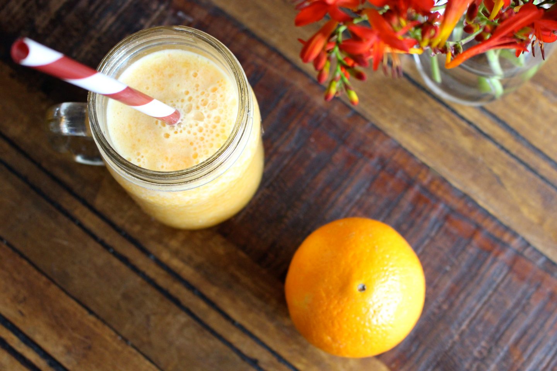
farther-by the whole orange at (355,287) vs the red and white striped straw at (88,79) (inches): 3.2
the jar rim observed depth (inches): 13.4
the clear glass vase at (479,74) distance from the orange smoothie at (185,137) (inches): 6.5
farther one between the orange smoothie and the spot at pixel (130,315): spot at pixel (130,315)
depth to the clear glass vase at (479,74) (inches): 16.0
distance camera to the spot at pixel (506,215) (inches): 17.4
